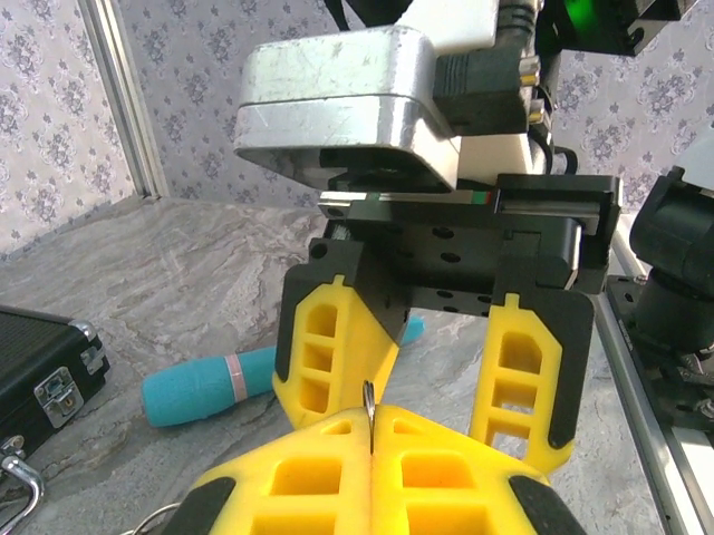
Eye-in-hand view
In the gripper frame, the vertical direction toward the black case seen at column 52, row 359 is down.
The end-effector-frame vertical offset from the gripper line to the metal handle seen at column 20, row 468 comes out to 163 mm down.
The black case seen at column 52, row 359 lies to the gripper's left.
